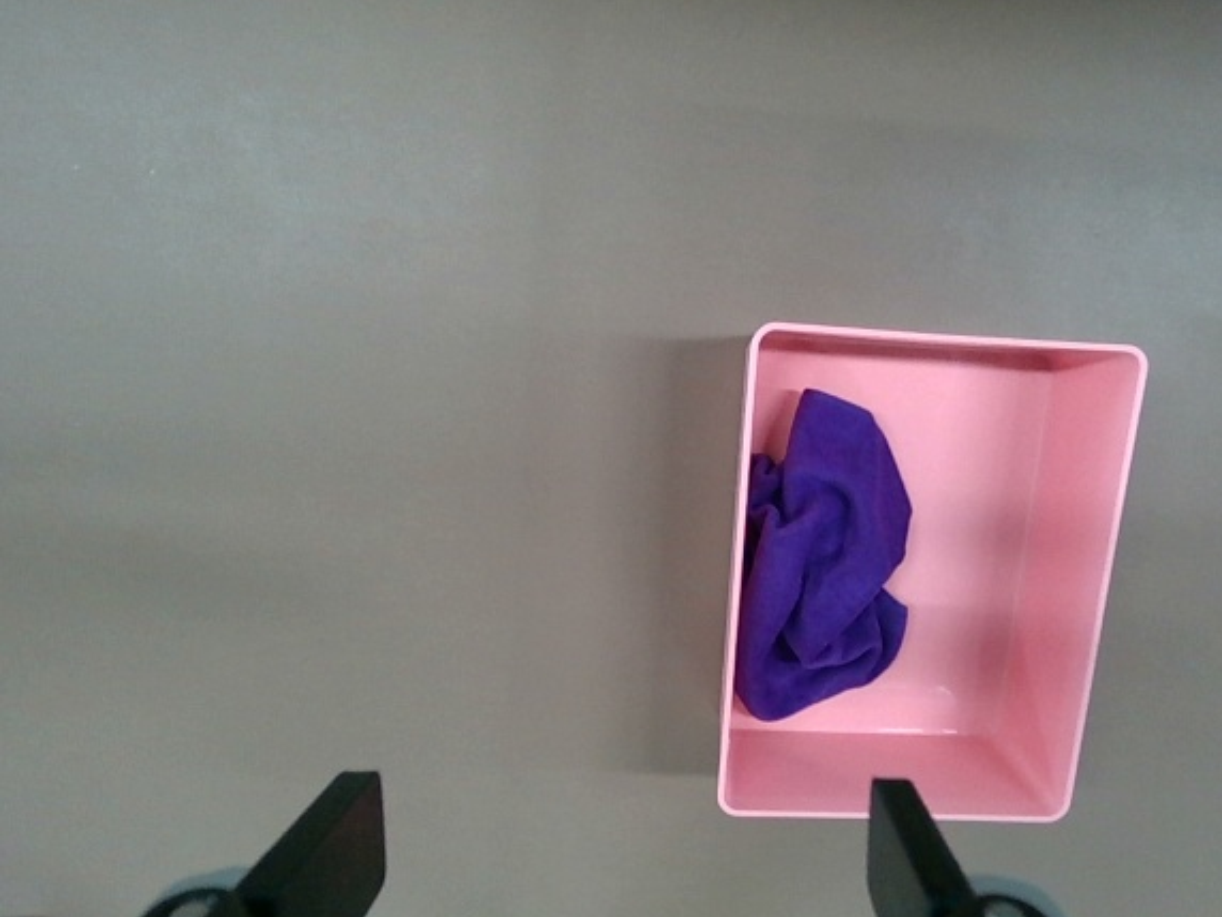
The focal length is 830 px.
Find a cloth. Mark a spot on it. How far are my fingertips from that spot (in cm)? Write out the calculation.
Where the fingertips would meet: at (634, 794), depth ≈ 16.4 cm
Cloth: at (827, 511), depth ≈ 55.9 cm
Ahead = object depth - fingertip depth = 55.9 - 16.4 = 39.5 cm
Right of the fingertips ≈ 10.5 cm
Down from the fingertips ≈ -4.7 cm
Distance = sqrt(ahead^2 + right^2 + down^2) = sqrt(39.5^2 + 10.5^2 + (-4.7)^2) = 41.1 cm
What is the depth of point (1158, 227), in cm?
57.2
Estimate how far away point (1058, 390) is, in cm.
58.5
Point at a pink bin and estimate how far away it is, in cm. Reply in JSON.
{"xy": [1009, 434], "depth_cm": 59.8}
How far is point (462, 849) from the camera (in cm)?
65.0
